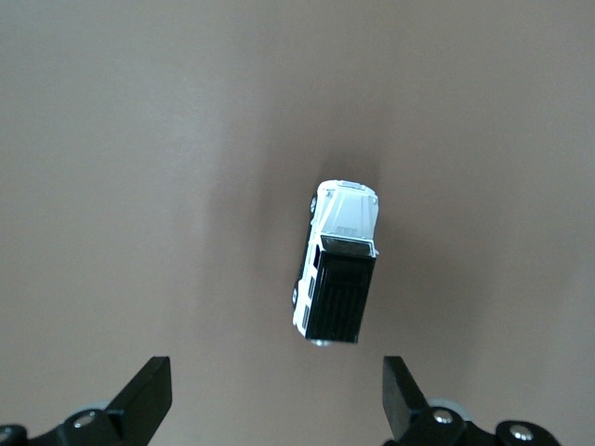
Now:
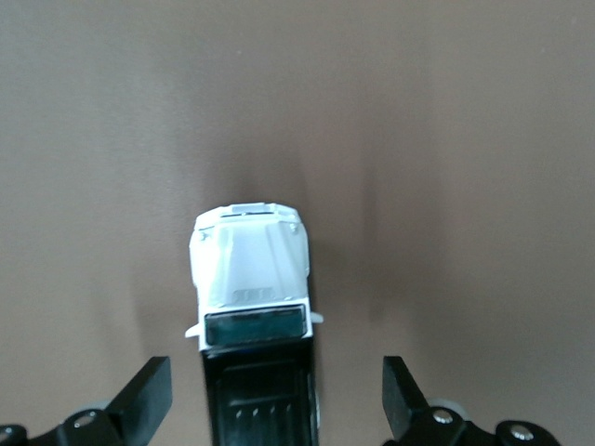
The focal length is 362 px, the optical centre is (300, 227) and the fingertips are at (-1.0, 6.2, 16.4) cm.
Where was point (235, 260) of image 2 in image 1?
[342, 211]
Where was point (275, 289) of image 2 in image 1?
[358, 231]
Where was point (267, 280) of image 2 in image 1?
[355, 225]
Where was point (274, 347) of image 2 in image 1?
[357, 258]
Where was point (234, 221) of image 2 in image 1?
[346, 190]
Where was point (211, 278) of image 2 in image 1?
[327, 216]
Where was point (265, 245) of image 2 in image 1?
[359, 207]
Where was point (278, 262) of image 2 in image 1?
[363, 217]
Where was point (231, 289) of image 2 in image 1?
[336, 225]
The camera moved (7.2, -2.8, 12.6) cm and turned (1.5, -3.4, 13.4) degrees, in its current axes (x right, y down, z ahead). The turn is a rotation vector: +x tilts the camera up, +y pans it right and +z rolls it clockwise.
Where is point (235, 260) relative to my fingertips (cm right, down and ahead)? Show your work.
Match in image 1: (342, 211)
Lens distortion: small
With the camera's turn undone = (342, 211) rotated by (-1.5, 3.4, -13.4) degrees = (360, 208)
Parallax in x = 360 − 235 = 125 px
Pixels from centre = 360 − 300 = 60 px
Depth = (focal length × move right − pixels from centre × move ahead) / parallax = (362 × 7.2 − 60 × 12.6) / 125 = (2606.4 − 756) / 125 = 1850.4 / 125 = 14.8 cm
Right of the camera = (x − centre x) × depth / focal length = (235 − 300) × 14.8 / 362 = -2.7 cm
Down from the camera = (y − centre y) × depth / focal length = (260 − 227) × 14.8 / 362 = 1.3 cm
Offset = (right, down, depth) − fingertips = (-2.7, 1.3, 14.8) − (-1.0, 6.2, 16.4) = (-1.7, -4.9, -1.6) cm
Would the fingertips close on that exact spot? no
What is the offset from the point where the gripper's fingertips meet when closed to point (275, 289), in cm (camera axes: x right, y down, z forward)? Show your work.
Match in image 1: (358, 231)
Lens distortion: small
With the camera's turn undone = (358, 231) rotated by (-1.5, 3.4, -13.4) degrees = (381, 224)
Parallax in x = 381 − 275 = 106 px
Pixels from centre = 381 − 300 = 81 px
Depth = (focal length × move right − pixels from centre × move ahead) / parallax = (362 × 7.2 − 81 × 12.6) / 106 = (2606.4 − 1020.6) / 106 = 1585.8 / 106 = 15.0 cm
Right of the camera = (x − centre x) × depth / focal length = (275 − 300) × 15.0 / 362 = -1.0 cm
Down from the camera = (y − centre y) × depth / focal length = (289 − 227) × 15.0 / 362 = 2.6 cm
Offset = (right, down, depth) − fingertips = (-1.0, 2.6, 15.0) − (-1.0, 6.2, 16.4) = (0.0, -3.6, -1.4) cm
Would the fingertips close on that exact spot? no
